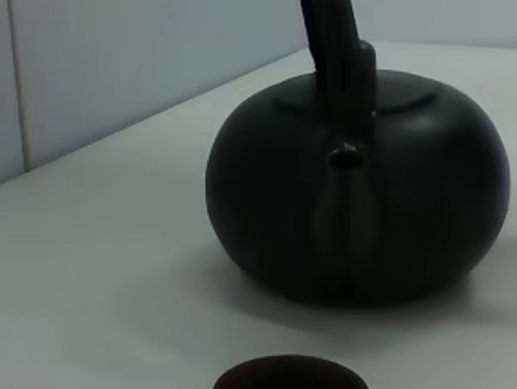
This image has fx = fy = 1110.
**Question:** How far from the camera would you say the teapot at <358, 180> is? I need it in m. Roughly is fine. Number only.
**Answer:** 0.44

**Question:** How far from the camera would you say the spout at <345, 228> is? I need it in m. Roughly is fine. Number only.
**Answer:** 0.45

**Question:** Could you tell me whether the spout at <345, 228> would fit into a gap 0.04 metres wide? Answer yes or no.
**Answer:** Yes

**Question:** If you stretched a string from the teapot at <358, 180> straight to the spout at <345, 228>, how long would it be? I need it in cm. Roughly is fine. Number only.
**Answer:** 2

